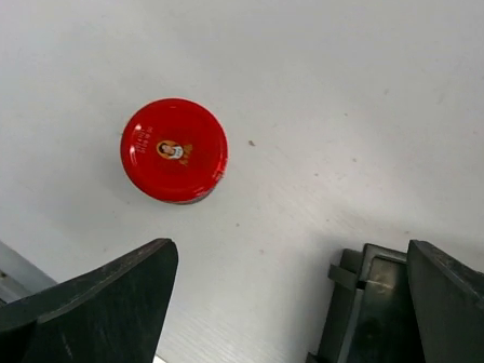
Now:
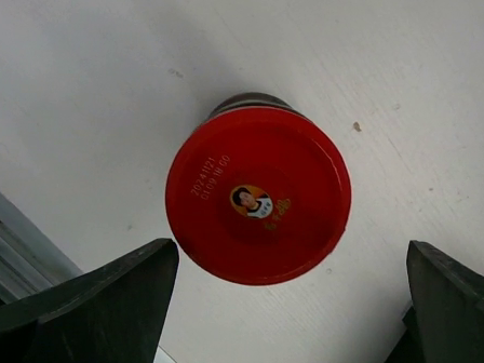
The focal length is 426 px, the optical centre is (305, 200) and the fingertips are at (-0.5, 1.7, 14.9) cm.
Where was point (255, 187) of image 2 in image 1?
[170, 141]
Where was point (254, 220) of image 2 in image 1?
[173, 160]
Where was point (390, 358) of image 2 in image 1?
[329, 310]
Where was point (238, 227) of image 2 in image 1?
[165, 166]
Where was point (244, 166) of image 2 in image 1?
[163, 131]
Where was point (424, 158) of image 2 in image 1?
[304, 154]
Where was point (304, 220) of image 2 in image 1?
[200, 156]
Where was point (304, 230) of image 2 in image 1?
[202, 162]
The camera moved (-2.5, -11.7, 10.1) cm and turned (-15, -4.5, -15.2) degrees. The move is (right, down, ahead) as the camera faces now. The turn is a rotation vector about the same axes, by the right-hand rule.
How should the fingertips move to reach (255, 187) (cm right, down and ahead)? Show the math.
In image 1: (170, 141)
Lens distortion: small
Corrected for the turn = (170, 141) rotated by (15, 4.5, 15.2) degrees = (233, -8)
Parallax in y = -8 - 187 = -195 px
Pixels from centre = -8 - 200 = -208 px
Depth = (focal length * move down - pixels from centre * move ahead) / parallax = (426 * (-11.7) - (-208) * 10.1) / (-195) = (-4984.2 - (-2100.8)) / (-195) = -2883.4 / (-195) = 14.8 cm
Right of the camera = (x - centre x) * depth / focal length = (255 - 305) * 14.8 / 426 = -1.7 cm
Down from the camera = (y - centre y) * depth / focal length = (187 - 200) * 14.8 / 426 = -0.5 cm
Offset = (right, down, depth) - fingertips = (-1.7, -0.5, 14.8) - (-0.5, 1.7, 14.9) = (-1.2, -2.2, -0.1) cm
Would the fingertips close on that exact spot? no
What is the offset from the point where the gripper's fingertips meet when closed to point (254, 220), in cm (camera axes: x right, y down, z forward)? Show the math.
In image 1: (173, 160)
Lens distortion: small
Corrected for the turn = (173, 160) rotated by (15, 4.5, 15.2) degrees = (232, 14)
Parallax in y = 14 - 220 = -206 px
Pixels from centre = 14 - 200 = -186 px
Depth = (focal length * move down - pixels from centre * move ahead) / parallax = (426 * (-11.7) - (-186) * 10.1) / (-206) = (-4984.2 - (-1878.6)) / (-206) = -3105.6 / (-206) = 15.1 cm
Right of the camera = (x - centre x) * depth / focal length = (254 - 305) * 15.1 / 426 = -1.8 cm
Down from the camera = (y - centre y) * depth / focal length = (220 - 200) * 15.1 / 426 = 0.7 cm
Offset = (right, down, depth) - fingertips = (-1.8, 0.7, 15.1) - (-0.5, 1.7, 14.9) = (-1.3, -1.0, 0.2) cm
Would the fingertips close on that exact spot? maybe
